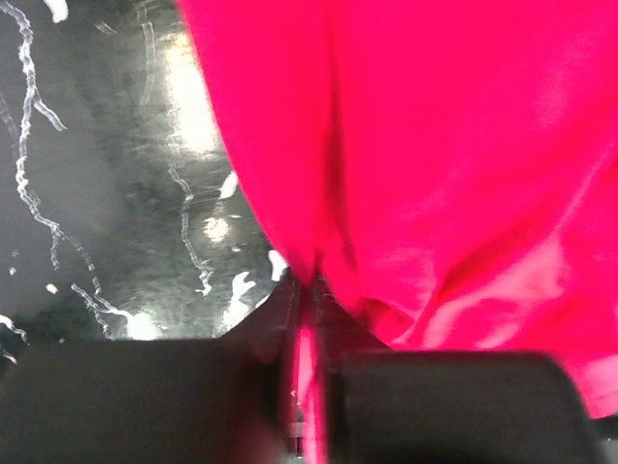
(1) Quick check: how far is the point at (603, 201) from the point at (530, 195)? Measure in centimetres. Reply in plain English.
Solution: In the real scene, the point at (603, 201) and the point at (530, 195) are separated by 2.8 centimetres, point to point.
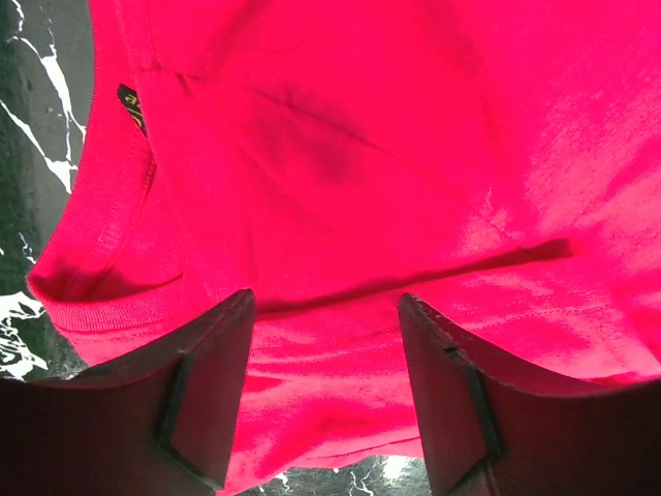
(2) Quick check: how far is the point at (522, 296) from the point at (459, 390)? Measure in centimetres. Reply in plain English.
Solution: In the real scene, the point at (522, 296) and the point at (459, 390) are separated by 7.4 centimetres, point to point.
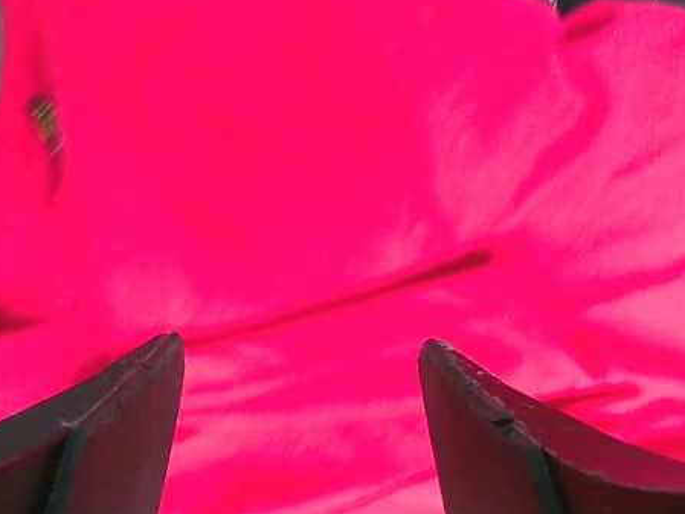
(3) Quick check: how far is the point at (104, 337) from the point at (96, 247)? Measure in centimetres. Reply in plain English.
Solution: In the real scene, the point at (104, 337) and the point at (96, 247) are separated by 3.3 centimetres, point to point.
